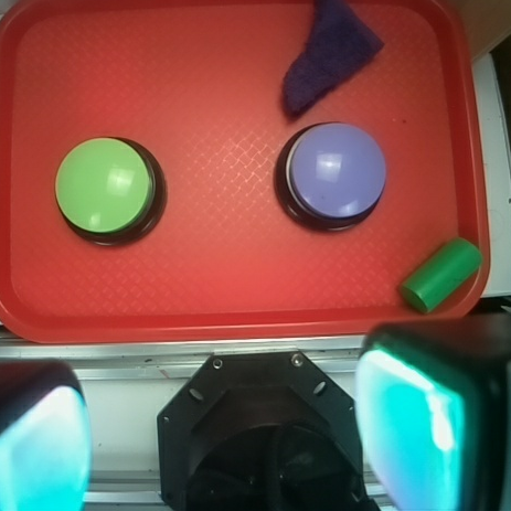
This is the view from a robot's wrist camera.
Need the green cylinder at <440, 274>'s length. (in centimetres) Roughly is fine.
7 centimetres end to end.
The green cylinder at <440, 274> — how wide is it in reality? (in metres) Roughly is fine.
Something like 0.03 metres.
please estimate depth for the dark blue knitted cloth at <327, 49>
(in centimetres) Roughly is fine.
Its depth is about 29 centimetres.
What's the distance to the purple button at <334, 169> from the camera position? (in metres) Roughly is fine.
It's roughly 0.26 metres from the lens.
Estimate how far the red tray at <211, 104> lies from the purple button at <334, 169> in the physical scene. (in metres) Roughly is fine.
That's roughly 0.12 metres.
